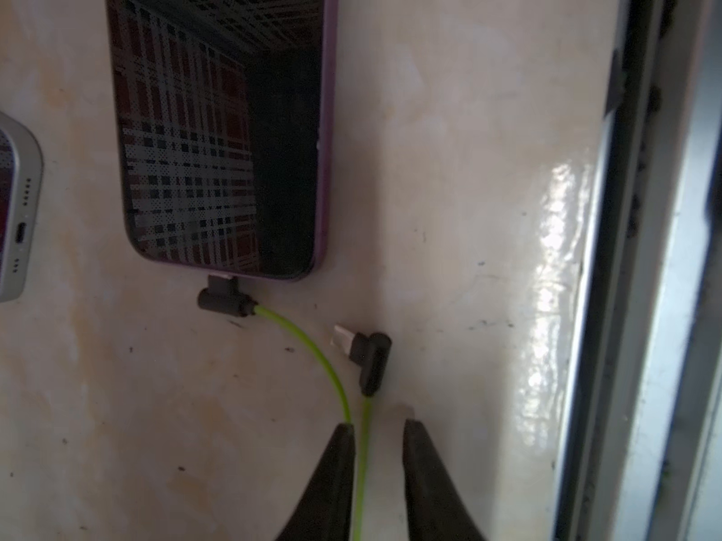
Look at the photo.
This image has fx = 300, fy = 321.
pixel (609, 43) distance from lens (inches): 2.8
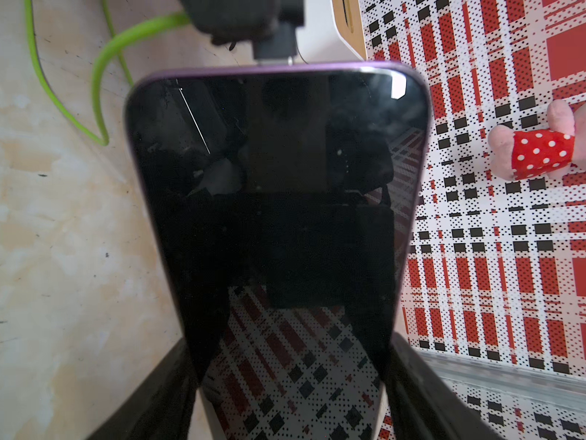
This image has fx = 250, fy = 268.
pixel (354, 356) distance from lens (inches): 3.4
